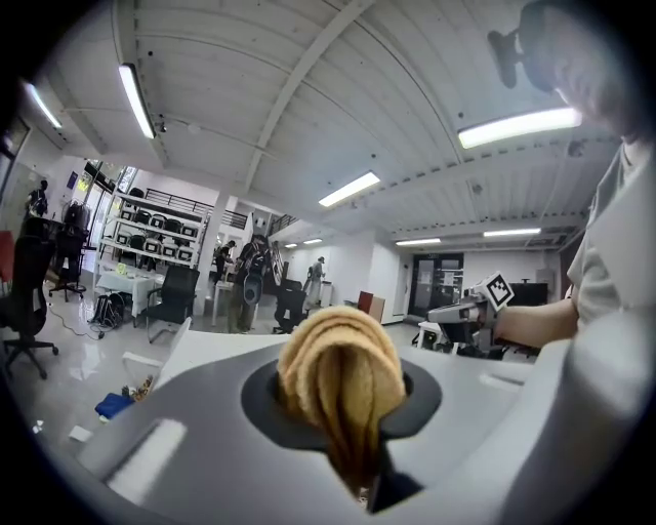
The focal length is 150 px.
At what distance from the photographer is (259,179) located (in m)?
2.771

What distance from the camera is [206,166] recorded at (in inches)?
90.16

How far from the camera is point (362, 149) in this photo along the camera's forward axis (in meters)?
1.753

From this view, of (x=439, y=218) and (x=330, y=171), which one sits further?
(x=439, y=218)

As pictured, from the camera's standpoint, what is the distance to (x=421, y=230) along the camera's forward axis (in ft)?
12.405

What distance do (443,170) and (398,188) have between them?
75.5cm

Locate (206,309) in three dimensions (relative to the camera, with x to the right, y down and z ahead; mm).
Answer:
(-2700, 1073, 2741)

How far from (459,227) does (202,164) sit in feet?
18.811

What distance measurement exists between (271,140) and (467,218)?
13.240 feet

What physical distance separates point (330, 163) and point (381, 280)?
11.275 ft

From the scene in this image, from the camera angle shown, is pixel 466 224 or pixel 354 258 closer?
pixel 466 224

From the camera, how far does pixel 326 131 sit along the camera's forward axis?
5.114 ft

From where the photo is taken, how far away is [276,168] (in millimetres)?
2389

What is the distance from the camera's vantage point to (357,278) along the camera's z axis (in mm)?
4385

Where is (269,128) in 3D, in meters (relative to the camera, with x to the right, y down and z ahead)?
(-0.706, -1.507, 1.380)

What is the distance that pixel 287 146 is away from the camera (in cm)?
185.6

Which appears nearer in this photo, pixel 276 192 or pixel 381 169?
pixel 381 169

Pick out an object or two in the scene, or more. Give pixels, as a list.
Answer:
- yellow cloth [342,374]
